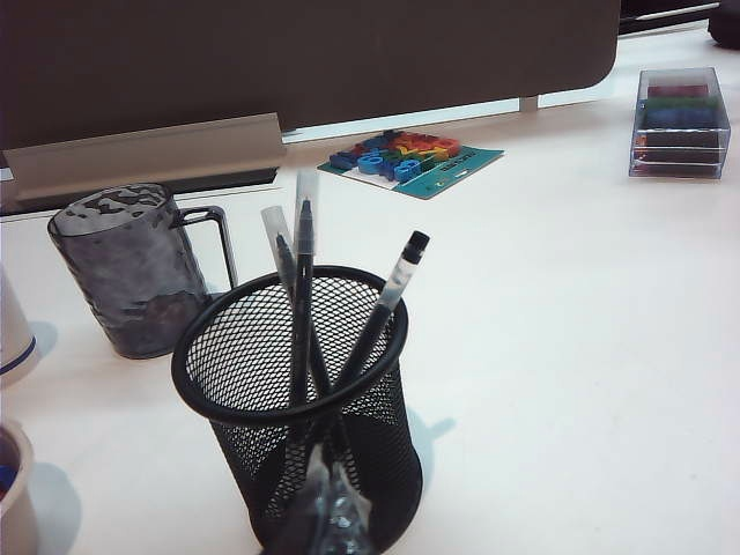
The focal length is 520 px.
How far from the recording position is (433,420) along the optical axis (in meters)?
0.28

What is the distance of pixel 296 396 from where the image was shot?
0.22 m

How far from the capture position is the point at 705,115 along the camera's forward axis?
1.584 feet

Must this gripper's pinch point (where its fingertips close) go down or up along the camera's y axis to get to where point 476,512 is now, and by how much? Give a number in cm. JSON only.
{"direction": "down", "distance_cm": 6.7}

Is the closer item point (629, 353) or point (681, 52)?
point (629, 353)

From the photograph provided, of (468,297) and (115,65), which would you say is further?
(115,65)

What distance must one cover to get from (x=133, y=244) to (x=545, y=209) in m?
0.33

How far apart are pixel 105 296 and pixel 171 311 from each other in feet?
0.13

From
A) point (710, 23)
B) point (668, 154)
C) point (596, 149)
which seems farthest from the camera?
point (710, 23)

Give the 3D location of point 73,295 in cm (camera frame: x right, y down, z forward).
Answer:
(-25.9, 1.7, 45.2)

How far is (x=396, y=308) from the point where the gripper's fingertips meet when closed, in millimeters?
111

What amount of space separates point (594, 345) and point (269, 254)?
27.6 cm

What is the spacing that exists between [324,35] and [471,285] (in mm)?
415

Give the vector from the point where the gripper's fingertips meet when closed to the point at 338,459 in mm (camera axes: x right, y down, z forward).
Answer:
(-5, 30, 97)

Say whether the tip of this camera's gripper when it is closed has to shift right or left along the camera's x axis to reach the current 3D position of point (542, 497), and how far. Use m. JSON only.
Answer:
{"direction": "right", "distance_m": 0.083}

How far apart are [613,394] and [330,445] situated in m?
0.17

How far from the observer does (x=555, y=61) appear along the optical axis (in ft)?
2.14

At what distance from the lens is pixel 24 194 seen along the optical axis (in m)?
0.70

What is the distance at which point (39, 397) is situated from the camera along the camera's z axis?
1.128 feet

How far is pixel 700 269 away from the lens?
35.7 centimetres

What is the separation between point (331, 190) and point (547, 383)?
346 millimetres

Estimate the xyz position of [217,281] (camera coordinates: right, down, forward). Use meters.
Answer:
(-0.132, 0.005, 0.437)

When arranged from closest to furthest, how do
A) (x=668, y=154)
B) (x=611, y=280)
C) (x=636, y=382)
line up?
1. (x=636, y=382)
2. (x=611, y=280)
3. (x=668, y=154)

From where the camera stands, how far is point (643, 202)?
44.6 centimetres

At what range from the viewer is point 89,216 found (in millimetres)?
353

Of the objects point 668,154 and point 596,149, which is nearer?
point 668,154

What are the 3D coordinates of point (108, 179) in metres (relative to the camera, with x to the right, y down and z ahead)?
(-0.357, -0.128, 0.702)
